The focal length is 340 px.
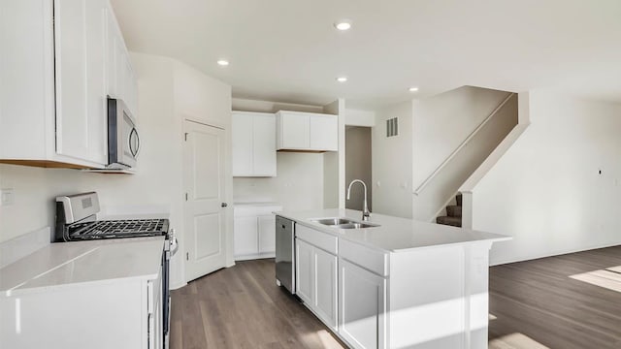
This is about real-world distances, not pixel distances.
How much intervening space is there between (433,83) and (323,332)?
3.61 meters

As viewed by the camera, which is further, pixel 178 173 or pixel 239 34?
pixel 178 173

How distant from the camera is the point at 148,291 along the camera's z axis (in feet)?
4.50

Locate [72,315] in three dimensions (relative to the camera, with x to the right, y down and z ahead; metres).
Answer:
(-0.88, 0.52, 1.27)

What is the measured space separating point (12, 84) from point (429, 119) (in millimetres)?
5760

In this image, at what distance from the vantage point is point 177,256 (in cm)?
389

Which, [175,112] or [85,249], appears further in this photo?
[175,112]

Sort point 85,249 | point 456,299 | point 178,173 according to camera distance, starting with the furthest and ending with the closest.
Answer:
point 178,173
point 456,299
point 85,249

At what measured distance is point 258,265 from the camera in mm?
4938

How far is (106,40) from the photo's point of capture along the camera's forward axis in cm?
188

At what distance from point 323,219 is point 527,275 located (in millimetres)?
2921

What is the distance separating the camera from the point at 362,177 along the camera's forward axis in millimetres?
8125

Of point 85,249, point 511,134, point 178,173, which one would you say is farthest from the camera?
point 511,134

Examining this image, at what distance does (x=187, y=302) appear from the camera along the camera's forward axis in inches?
135

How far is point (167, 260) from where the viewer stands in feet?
7.32

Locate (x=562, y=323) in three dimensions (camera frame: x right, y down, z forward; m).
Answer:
(2.16, 1.28, 2.93)

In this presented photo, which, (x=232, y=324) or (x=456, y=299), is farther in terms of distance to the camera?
(x=232, y=324)

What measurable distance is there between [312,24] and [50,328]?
8.73 feet

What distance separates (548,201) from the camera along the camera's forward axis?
5.36 metres

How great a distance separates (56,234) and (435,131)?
5526 millimetres

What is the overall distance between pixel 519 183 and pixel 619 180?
265 cm

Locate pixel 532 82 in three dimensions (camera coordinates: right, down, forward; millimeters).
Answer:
(3041, -1258, 4688)

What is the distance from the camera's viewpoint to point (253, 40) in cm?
325
